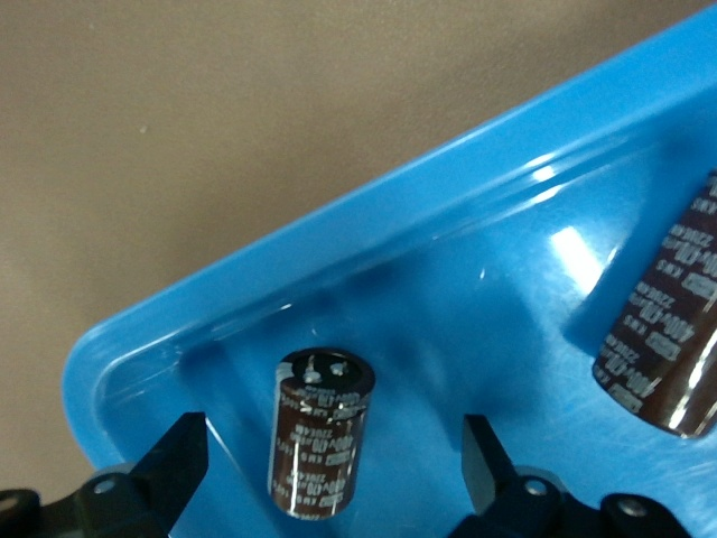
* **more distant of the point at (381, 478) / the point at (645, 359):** the point at (381, 478)
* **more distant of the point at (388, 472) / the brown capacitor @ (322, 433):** the point at (388, 472)
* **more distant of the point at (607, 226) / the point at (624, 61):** the point at (607, 226)
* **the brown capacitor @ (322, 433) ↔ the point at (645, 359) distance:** 8.6 centimetres
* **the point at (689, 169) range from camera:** 11.0 centimetres
